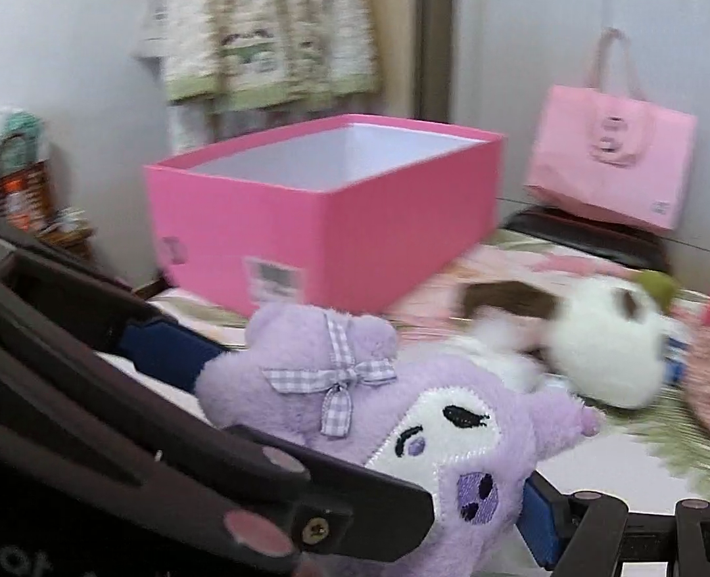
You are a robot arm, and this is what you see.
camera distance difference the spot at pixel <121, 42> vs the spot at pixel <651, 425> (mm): 1071
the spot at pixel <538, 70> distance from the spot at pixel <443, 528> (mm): 1094
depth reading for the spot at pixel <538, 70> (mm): 966
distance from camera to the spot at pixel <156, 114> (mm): 1519
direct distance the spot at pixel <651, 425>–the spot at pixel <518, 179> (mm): 938
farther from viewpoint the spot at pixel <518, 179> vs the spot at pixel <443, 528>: spot at pixel <518, 179>
